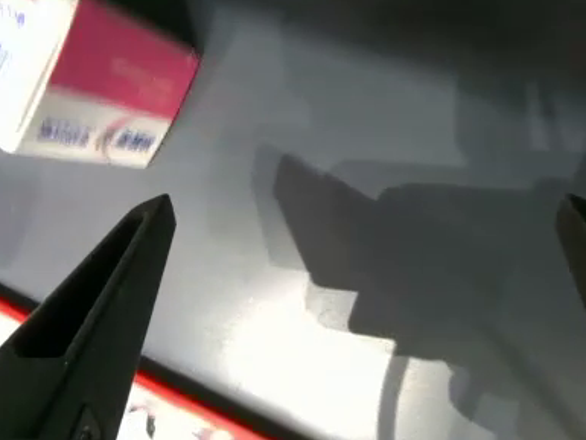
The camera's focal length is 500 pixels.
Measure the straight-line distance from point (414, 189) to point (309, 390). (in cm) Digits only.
7.9

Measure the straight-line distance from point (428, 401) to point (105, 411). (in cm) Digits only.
10.7

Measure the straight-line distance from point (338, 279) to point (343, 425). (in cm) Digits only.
5.2

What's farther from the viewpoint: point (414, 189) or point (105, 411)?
point (414, 189)

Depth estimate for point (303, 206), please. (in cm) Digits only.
17.1

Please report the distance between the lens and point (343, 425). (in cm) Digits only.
17.2

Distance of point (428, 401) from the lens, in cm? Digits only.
16.0

